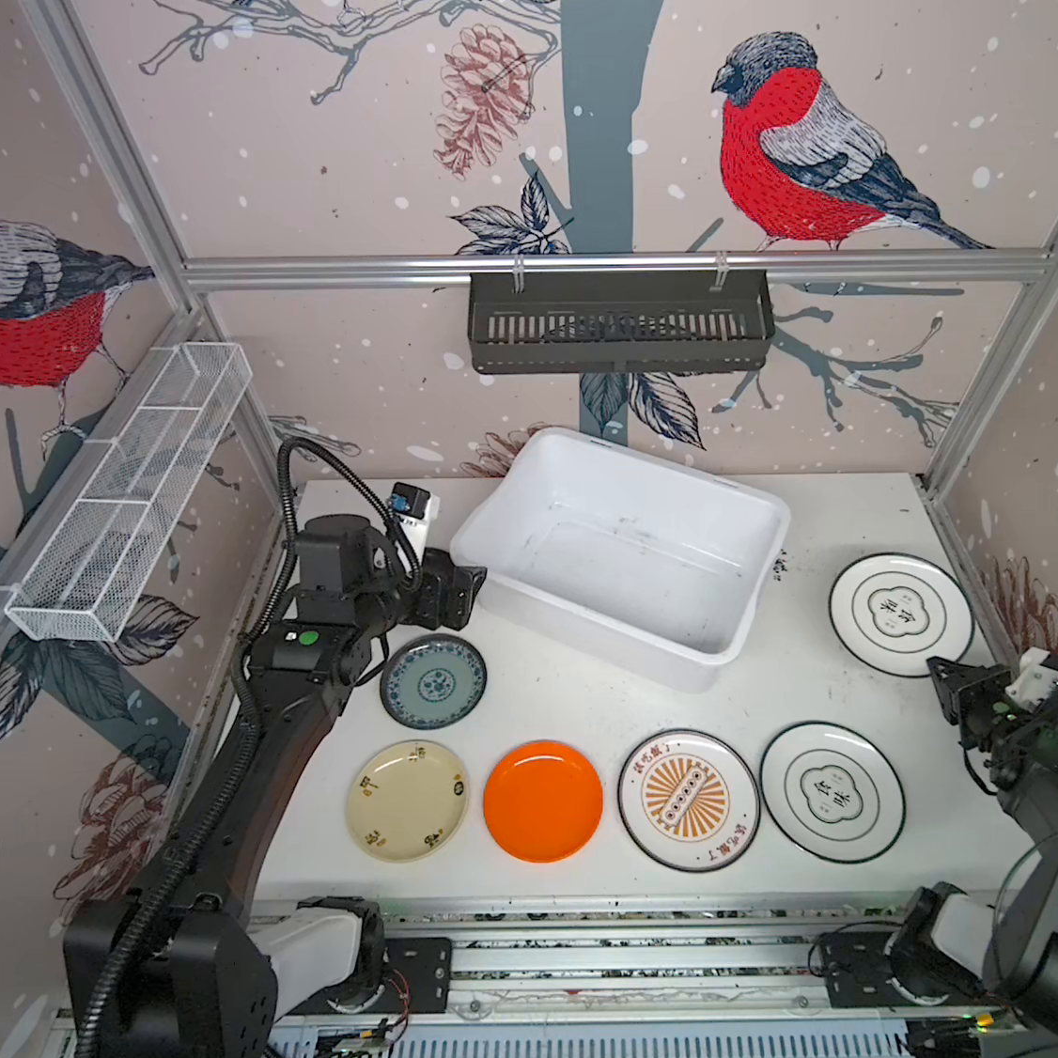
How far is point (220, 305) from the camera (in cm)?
99.8
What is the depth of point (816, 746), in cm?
90.6
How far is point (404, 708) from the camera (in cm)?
95.4
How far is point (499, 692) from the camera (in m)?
0.97
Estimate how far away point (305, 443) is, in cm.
62.8
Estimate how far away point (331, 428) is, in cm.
118.9
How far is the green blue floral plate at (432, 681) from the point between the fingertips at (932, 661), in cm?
67.5
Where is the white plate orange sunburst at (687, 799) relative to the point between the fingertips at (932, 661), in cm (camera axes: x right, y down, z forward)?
-31.6, 17.4, -0.8
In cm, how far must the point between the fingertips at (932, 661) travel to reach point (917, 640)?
3.2
